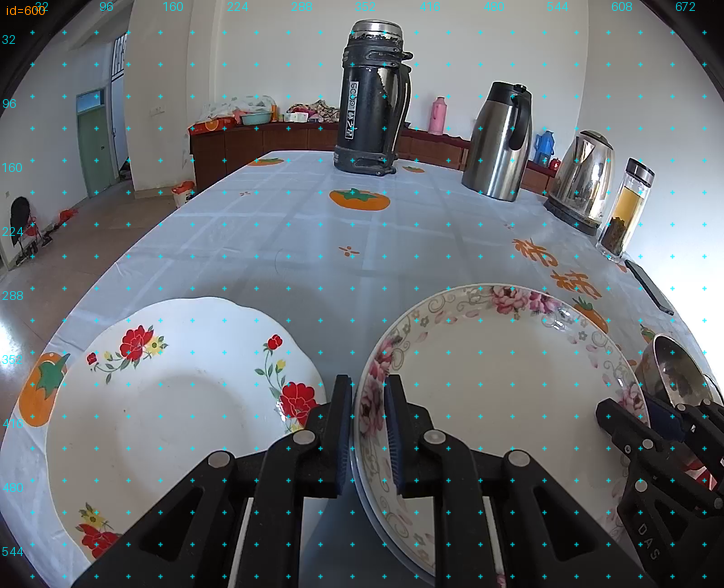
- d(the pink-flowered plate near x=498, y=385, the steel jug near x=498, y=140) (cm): 50.1
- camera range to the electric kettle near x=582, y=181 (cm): 43.6
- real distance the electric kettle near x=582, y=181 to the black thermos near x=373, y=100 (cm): 48.6
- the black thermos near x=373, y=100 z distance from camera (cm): 39.6
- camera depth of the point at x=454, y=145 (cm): 179.5
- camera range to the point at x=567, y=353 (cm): 14.7
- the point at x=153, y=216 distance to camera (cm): 212.7
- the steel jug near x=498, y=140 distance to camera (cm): 42.0
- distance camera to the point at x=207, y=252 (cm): 24.8
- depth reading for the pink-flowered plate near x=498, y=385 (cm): 14.1
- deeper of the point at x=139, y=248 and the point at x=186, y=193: point at x=186, y=193
